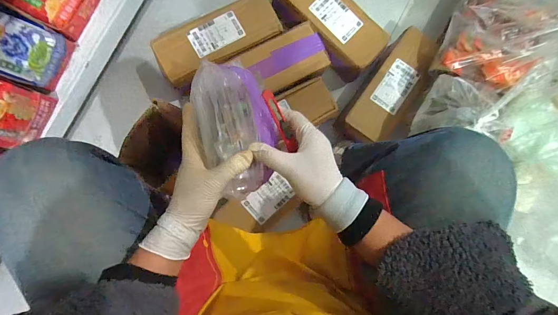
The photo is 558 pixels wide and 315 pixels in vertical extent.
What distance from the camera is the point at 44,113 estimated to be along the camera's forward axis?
0.597m

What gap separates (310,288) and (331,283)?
3.2 cm

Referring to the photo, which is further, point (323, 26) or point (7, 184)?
point (323, 26)

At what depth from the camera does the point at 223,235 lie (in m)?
0.600

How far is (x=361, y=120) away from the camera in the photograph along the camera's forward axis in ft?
2.411

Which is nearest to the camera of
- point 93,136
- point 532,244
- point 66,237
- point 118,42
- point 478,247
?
point 478,247

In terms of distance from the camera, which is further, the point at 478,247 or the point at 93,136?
the point at 93,136

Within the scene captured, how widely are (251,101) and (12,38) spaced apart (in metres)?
0.540

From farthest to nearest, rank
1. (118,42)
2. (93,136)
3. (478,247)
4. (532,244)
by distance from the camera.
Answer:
1. (93,136)
2. (118,42)
3. (532,244)
4. (478,247)

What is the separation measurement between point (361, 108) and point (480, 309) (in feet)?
1.729

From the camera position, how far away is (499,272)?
11.40 inches

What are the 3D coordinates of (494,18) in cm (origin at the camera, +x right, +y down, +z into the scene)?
(44.7, -28.8, 61.6)

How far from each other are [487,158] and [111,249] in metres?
0.464

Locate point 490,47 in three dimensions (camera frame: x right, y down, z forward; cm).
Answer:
(44.0, -22.9, 61.8)

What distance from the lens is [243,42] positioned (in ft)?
2.380

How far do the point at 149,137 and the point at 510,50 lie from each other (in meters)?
0.734

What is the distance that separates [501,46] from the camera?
1.978 feet

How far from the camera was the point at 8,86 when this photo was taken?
49.4cm

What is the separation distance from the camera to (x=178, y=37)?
0.716 m

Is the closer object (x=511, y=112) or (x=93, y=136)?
(x=511, y=112)

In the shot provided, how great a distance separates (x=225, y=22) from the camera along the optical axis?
2.392 feet

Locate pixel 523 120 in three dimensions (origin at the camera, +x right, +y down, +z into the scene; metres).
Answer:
(0.484, -0.074, 0.588)

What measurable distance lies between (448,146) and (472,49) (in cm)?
39.9
